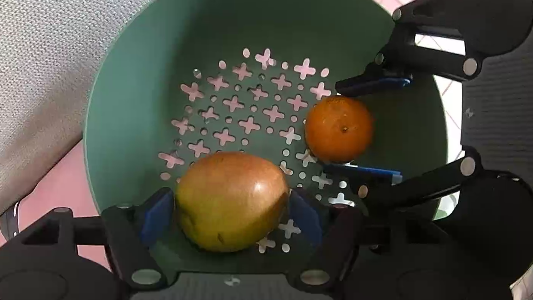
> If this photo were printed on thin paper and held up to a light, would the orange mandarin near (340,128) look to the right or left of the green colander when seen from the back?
left
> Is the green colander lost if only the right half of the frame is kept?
yes
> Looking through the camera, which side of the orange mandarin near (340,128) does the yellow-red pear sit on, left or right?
left
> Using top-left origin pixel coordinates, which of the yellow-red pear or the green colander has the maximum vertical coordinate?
the yellow-red pear
